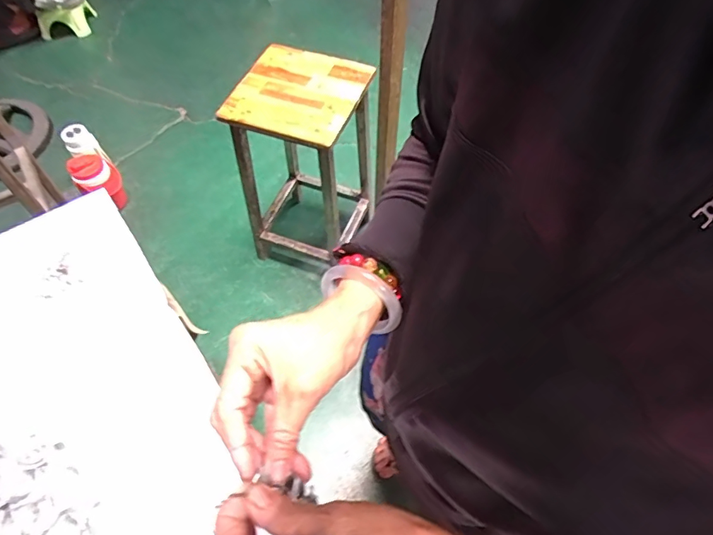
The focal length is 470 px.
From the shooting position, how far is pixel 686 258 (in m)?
0.175

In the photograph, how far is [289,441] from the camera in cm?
27.2

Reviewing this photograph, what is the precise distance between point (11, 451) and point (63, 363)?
0.351 feet

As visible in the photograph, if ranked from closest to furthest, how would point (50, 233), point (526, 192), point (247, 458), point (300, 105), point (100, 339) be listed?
point (526, 192)
point (247, 458)
point (100, 339)
point (50, 233)
point (300, 105)

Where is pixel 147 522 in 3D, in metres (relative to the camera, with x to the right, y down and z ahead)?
(-0.215, 0.262, 0.483)

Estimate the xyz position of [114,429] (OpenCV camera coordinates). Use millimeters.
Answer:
(-278, 186, 537)

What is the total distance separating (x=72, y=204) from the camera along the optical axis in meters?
0.696

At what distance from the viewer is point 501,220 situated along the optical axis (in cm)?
25.6

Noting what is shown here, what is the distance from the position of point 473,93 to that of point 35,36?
2.675 meters

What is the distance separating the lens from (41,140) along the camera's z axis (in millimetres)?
1969

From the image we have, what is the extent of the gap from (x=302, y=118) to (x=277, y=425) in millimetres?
918

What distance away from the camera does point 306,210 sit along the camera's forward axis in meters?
1.694

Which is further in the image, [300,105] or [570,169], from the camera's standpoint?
[300,105]

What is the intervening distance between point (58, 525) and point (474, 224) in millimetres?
513

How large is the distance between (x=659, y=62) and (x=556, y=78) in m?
0.041

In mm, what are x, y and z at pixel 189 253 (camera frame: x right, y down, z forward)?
(-555, -45, 1559)

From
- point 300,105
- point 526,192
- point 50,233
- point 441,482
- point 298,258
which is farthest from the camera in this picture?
point 298,258

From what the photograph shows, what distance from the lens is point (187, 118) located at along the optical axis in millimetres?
1969

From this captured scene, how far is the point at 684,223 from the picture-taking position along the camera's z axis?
172 millimetres

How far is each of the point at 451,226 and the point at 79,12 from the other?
2.741 m

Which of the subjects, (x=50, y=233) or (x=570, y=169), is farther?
(x=50, y=233)

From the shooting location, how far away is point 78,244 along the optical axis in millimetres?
671

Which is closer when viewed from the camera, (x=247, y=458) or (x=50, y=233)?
(x=247, y=458)
